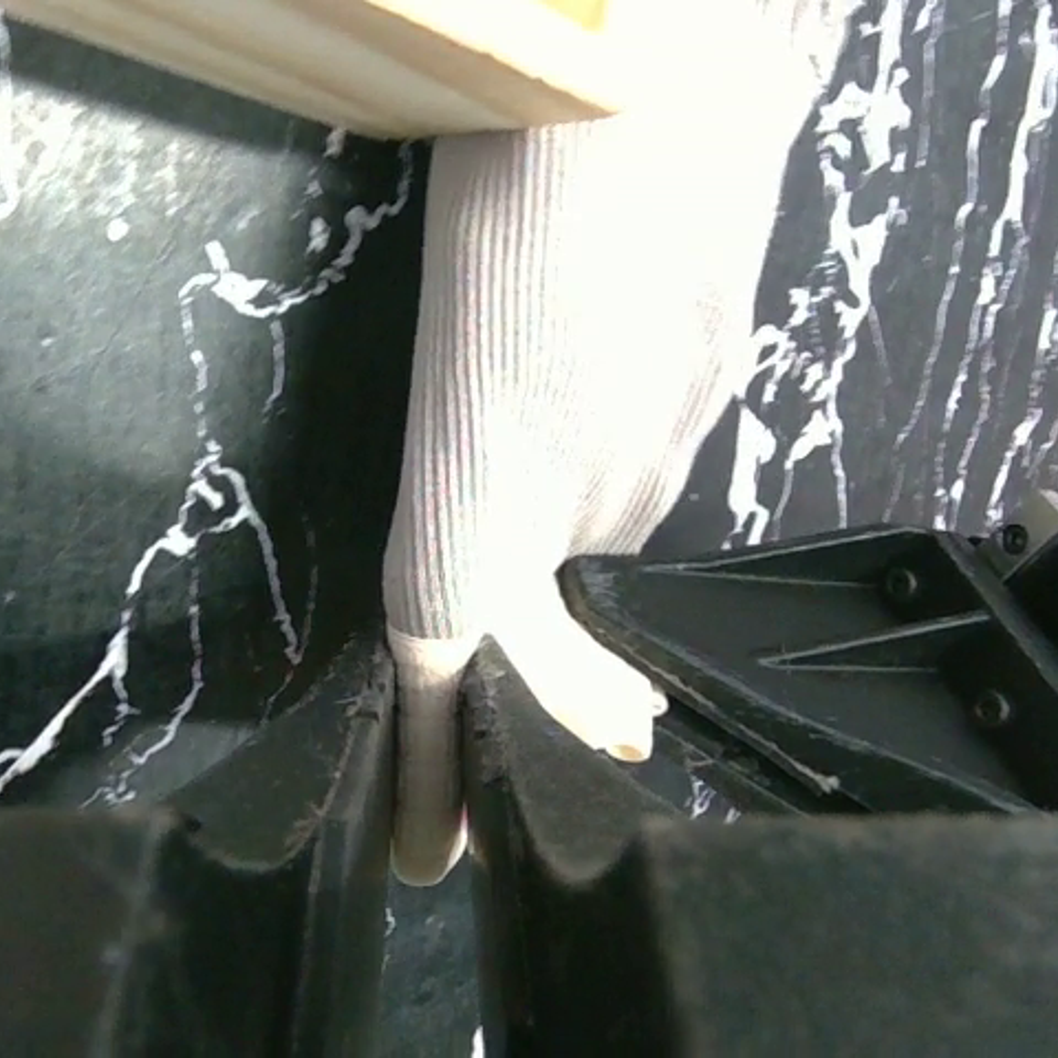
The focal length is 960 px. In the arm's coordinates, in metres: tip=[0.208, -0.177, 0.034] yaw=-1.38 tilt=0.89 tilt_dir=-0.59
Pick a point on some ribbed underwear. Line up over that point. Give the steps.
Ribbed underwear: at (556, 373)
Going straight down, the gripper lands at: (337, 609)
Error right in the image ≈ 0.018 m
Error up in the image ≈ 0.042 m
Image right, in the arm's axes = (cos(yaw), sin(yaw)) = (cos(-1.38), sin(-1.38)) = (0.190, -0.982)
Image up, in the arm's axes = (-sin(yaw), cos(yaw)) = (0.982, 0.190)
Move = error right × image right + error up × image up = 0.018 × (0.190, -0.982) + 0.042 × (0.982, 0.190) = (0.045, -0.010) m
Target = tip + move = (0.208, -0.177) + (0.045, -0.010) = (0.253, -0.187) m
Distance to move = √(0.045² + (-0.010)²) = 0.046 m
Lined up before moving (within 0.02 m)? 0.046 ≥ 0.02, so no
